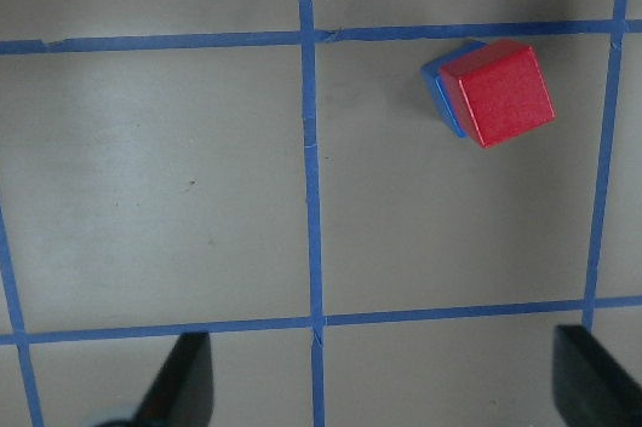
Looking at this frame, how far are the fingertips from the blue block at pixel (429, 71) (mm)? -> 272 millimetres
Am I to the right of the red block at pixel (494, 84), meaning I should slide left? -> no
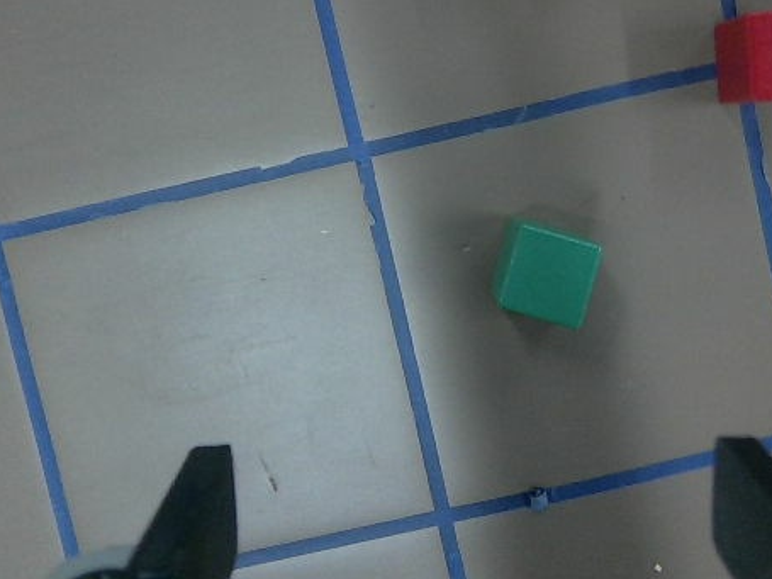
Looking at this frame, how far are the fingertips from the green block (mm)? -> 288 millimetres
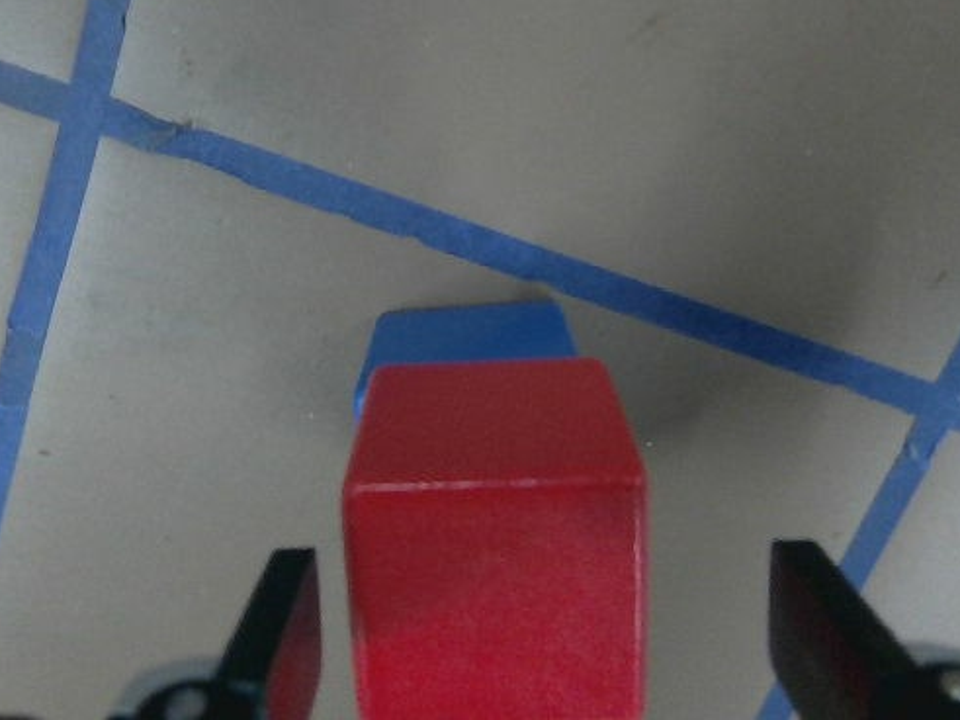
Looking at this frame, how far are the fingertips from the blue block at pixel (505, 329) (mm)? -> 70 millimetres
